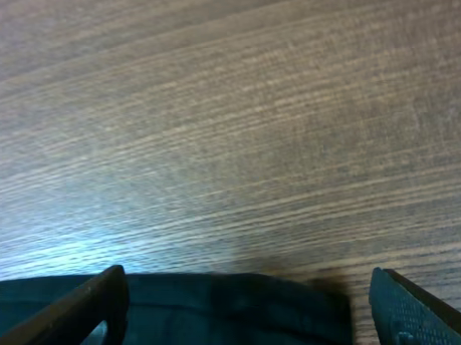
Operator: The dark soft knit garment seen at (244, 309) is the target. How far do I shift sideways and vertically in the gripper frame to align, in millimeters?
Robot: Move 4 mm to the left and 27 mm down.
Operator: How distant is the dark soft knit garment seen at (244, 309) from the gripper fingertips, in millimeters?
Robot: The gap is 31 mm.
